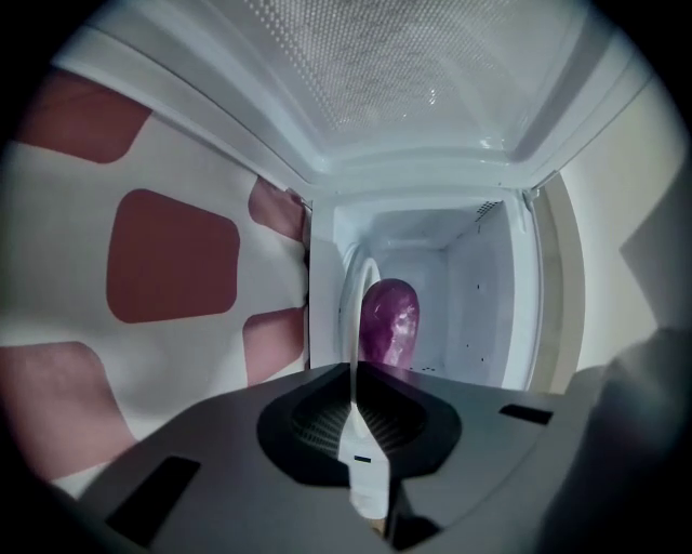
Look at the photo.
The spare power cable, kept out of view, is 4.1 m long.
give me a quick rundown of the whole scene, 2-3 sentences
A fisheye view looks into an open white compartment that resembles a microwave, with a perforated panel on its door. A shiny purple object that looks like an eggplant is inside, behind a thin white loop. A surface with reddish rounded patches is on the left, and grey and black gripper hardware fills the bottom.
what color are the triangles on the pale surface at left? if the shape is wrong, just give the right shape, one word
Squares
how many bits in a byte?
Eight bits
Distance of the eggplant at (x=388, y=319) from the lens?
Around 4.1 in.
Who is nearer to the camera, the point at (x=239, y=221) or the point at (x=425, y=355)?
The point at (x=239, y=221).
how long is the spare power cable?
4.1 m
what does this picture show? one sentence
A wide-angle gripper view of a shiny purple eggplant-like object inside an open white microwave-like compartment.
